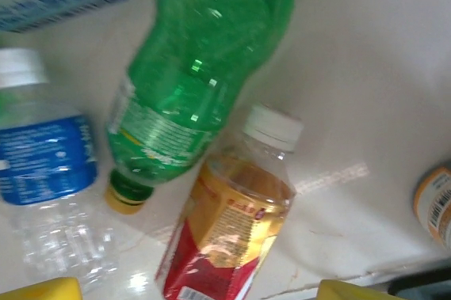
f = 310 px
- If the arm must stay on the far side of the green bottle @ column 208, row 40 from the Pocari bottle @ column 36, row 143, which side of the green bottle @ column 208, row 40 should it be on, left or right? Answer in JSON.
- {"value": "right"}
- Ranking the objects by how close they appear to the image's bottom edge, closest first, does the Pocari bottle @ column 36, row 143 rank above the green bottle @ column 208, row 40? Answer in JSON.
- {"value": "yes"}
- Scrolling through this picture from its upper end, which of the Pocari bottle @ column 36, row 143 or the green bottle @ column 208, row 40 do you come across first? Answer in JSON.
- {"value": "the green bottle"}
- If the white cap @ column 11, row 66 started tipping sideways toward the green bottle @ column 208, row 40, which side of the white cap @ column 11, row 66, right or left as the camera sees it, would need a brace? Answer in JSON.
- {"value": "right"}
- If the gripper visits the Pocari bottle @ column 36, row 143 and then comes home, is the homeward part of the trip rightward as seen from the wrist camera? Answer in JSON.
- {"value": "yes"}
